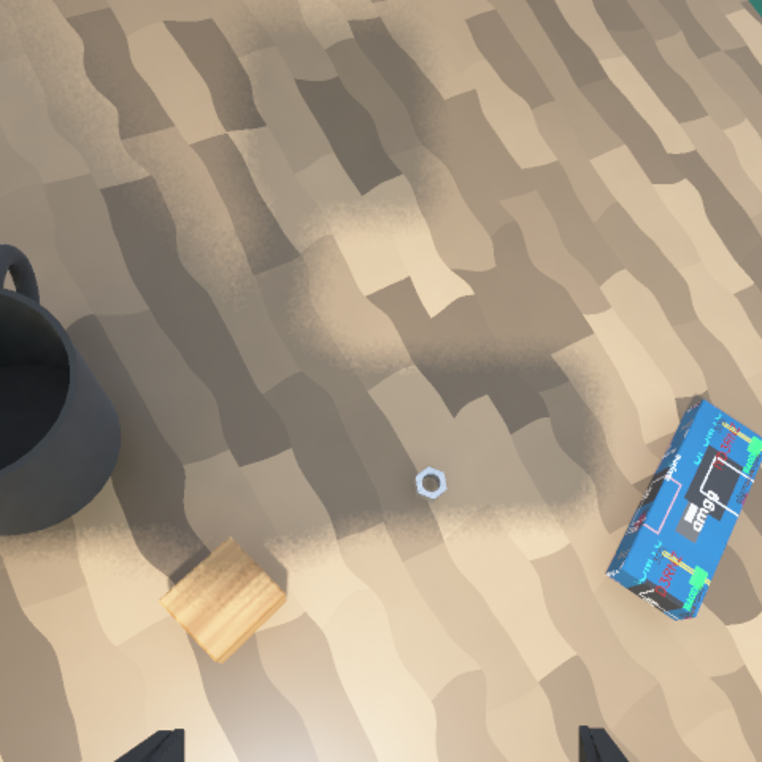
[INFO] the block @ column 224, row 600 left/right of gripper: Left
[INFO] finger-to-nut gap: 11.4 inches
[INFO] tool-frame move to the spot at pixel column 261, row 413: Left by 4.1 inches, up by 1.5 inches and forward by 11.3 inches
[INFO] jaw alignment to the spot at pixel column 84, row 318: Left by 7.8 inches and up by 3.5 inches
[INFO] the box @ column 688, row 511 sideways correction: Right by 5.3 inches
